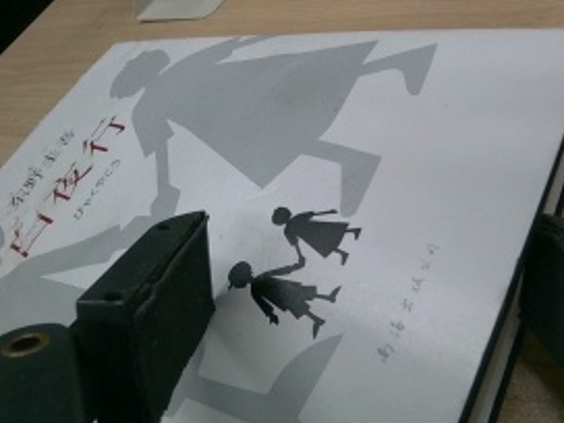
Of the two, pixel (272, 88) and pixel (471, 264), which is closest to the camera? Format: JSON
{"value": "pixel (471, 264)"}
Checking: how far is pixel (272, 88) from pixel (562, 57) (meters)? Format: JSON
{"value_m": 0.07}
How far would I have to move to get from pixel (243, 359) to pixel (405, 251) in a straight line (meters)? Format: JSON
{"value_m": 0.04}
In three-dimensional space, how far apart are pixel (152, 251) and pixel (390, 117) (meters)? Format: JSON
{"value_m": 0.06}
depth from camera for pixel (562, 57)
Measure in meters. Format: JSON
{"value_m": 0.08}
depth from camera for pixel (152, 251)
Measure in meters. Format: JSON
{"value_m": 0.08}
